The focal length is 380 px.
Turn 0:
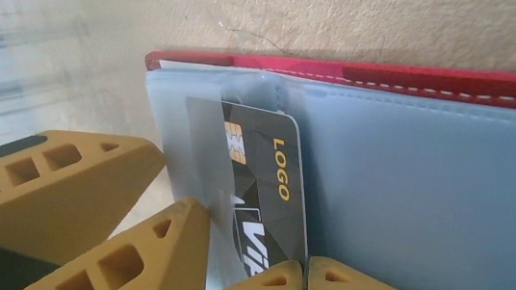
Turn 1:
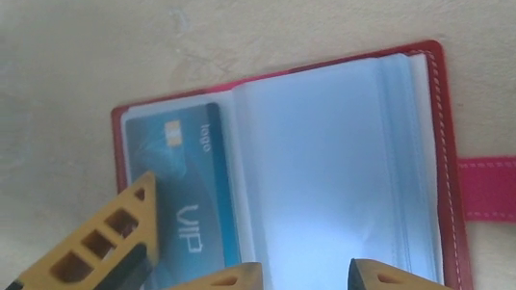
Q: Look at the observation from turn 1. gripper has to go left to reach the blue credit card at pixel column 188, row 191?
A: yep
